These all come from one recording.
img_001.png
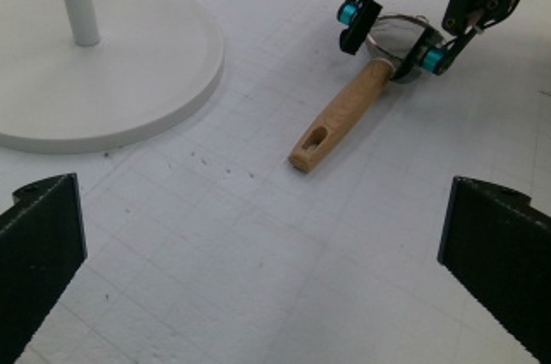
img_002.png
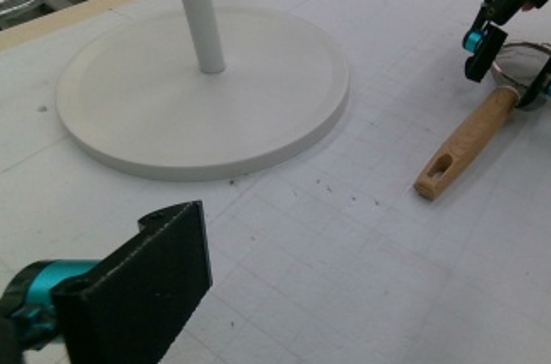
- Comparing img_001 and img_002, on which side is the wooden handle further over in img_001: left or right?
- Left
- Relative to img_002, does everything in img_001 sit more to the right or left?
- Left
